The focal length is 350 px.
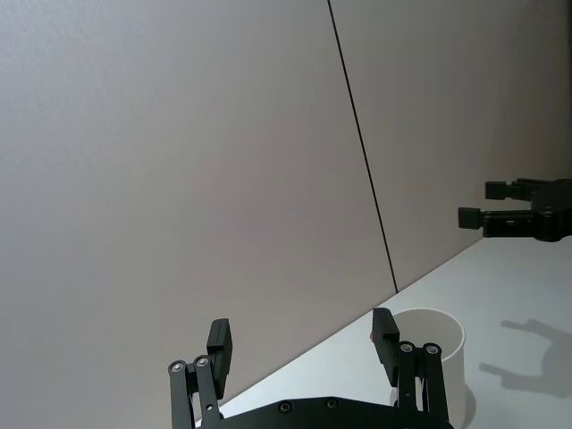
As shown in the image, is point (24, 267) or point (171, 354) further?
point (171, 354)

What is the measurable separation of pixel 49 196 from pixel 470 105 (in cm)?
69.2

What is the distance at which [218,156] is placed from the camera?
463 mm

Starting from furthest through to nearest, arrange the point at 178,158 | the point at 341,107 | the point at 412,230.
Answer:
the point at 412,230, the point at 341,107, the point at 178,158

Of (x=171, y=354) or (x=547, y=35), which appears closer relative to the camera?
(x=171, y=354)

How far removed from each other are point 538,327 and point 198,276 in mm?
459

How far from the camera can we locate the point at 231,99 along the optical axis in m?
0.459

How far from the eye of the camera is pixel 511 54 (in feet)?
2.243

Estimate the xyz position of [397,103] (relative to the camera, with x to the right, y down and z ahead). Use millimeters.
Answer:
(186, -188, 582)

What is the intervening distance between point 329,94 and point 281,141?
10.6 centimetres

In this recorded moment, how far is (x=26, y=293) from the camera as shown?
1.275 feet

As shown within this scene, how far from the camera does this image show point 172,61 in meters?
0.418

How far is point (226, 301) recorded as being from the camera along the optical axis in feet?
1.658

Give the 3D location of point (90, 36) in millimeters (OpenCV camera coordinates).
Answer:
(-211, -196, 378)

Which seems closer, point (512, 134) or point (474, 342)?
point (474, 342)

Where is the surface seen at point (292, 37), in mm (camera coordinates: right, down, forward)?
(10, -247, 482)

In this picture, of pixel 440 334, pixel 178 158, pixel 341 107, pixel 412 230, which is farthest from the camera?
pixel 412 230

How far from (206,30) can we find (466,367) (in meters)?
0.529

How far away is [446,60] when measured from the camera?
2.010ft

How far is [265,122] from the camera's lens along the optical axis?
485 millimetres

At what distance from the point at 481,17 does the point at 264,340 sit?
2.240 feet

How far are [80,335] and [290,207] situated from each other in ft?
1.039

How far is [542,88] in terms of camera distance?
744 mm
